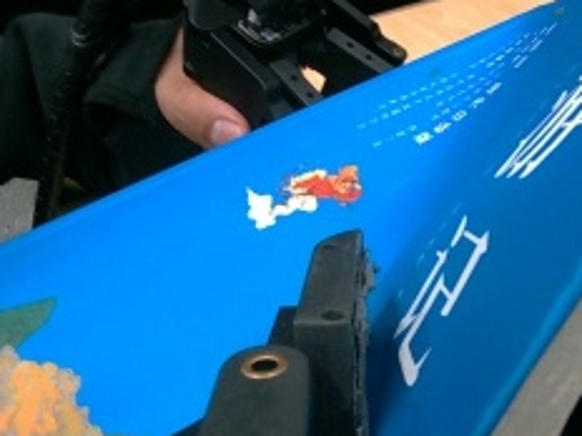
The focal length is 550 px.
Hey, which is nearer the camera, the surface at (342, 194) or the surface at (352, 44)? The surface at (342, 194)
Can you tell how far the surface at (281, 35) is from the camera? About 22.6 centimeters
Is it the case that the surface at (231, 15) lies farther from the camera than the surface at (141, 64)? No
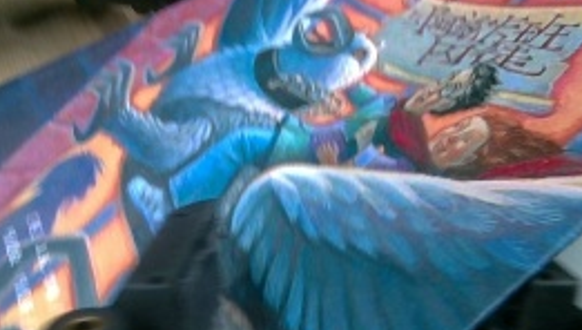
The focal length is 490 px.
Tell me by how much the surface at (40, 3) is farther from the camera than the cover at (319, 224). About 22.6 centimeters
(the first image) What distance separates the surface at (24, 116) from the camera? About 33.2 centimeters
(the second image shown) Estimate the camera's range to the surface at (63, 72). About 17.1 centimeters
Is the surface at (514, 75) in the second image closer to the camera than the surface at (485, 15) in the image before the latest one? Yes
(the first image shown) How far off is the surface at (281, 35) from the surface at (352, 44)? About 4.0 centimeters
